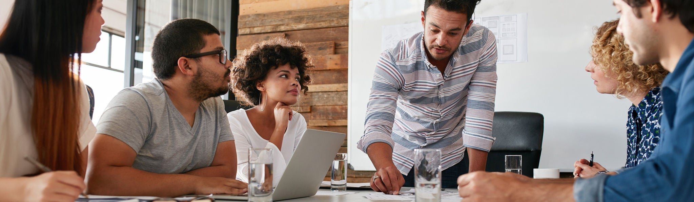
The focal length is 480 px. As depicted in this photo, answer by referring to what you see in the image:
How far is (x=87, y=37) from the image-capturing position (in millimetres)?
1222

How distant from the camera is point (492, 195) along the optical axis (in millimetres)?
856

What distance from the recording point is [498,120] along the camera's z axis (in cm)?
265

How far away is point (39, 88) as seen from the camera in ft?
3.32

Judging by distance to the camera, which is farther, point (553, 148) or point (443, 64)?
point (553, 148)

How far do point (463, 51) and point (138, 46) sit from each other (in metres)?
2.59

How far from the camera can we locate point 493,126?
2.65 metres

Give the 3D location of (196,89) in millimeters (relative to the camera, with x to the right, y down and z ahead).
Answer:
(-516, -38, 1647)

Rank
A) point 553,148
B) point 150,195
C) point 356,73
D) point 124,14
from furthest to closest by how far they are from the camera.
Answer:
1. point 124,14
2. point 356,73
3. point 553,148
4. point 150,195

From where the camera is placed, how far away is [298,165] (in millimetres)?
1194

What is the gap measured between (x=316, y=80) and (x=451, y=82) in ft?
6.59

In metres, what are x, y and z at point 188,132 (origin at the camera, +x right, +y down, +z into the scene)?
(-0.53, 0.10, 1.61)

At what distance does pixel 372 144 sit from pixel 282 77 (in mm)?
842

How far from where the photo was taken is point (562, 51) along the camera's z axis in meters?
3.02

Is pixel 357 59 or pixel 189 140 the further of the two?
pixel 357 59

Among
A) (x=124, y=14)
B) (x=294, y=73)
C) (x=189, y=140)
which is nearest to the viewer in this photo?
(x=189, y=140)

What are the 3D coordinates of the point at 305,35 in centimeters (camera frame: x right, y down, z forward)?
(-34, -54, 394)

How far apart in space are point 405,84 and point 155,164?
3.24ft

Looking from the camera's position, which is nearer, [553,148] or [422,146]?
[422,146]

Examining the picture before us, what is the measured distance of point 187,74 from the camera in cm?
165

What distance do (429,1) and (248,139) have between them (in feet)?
3.31

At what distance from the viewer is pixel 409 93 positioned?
2006 mm

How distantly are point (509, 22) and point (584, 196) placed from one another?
261 cm
